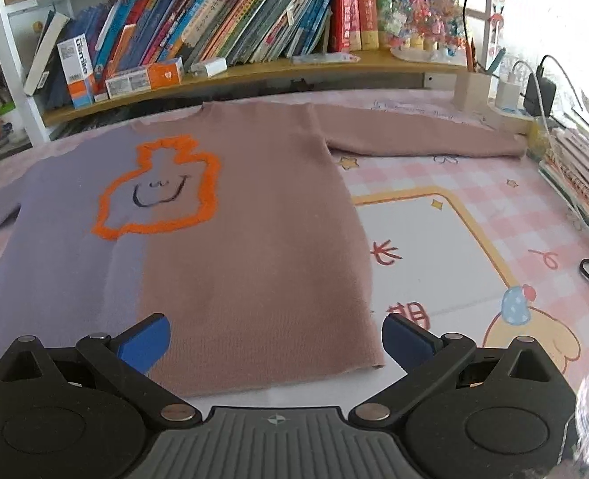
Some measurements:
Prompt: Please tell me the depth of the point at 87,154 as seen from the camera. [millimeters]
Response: 394 mm

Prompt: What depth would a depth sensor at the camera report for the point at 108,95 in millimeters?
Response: 498 mm

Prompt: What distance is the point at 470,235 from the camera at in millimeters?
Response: 264 mm

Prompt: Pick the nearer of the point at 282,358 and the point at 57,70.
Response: The point at 282,358

